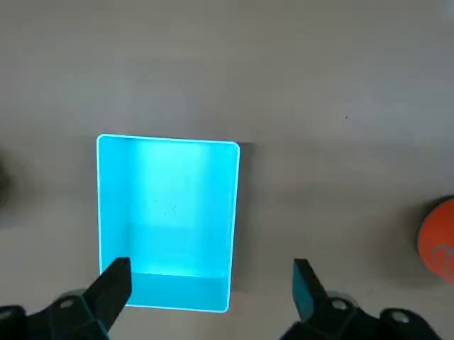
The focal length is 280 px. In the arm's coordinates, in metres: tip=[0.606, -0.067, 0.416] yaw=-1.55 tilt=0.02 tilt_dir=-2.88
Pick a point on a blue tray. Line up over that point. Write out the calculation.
Blue tray: pixel (167, 190)
Where the gripper would land: (226, 168)
Error right in the image ≈ -0.123 m
Error up in the image ≈ -0.046 m
Image right, in the arm's axes = (cos(yaw), sin(yaw)) = (cos(-1.55), sin(-1.55)) = (0.021, -1.000)
Image up, in the arm's axes = (-sin(yaw), cos(yaw)) = (1.000, 0.021)
Move = error right × image right + error up × image up = -0.123 × (0.021, -1.000) + (-0.046) × (1.000, 0.021) = (-0.049, 0.122) m
Goal = tip + move = (0.606, -0.067) + (-0.049, 0.122) = (0.557, 0.055) m
Length of the move = √((-0.049)² + 0.122²) = 0.131 m
Lined up before moving (within 0.02 m)? 0.131 ≥ 0.02, so no
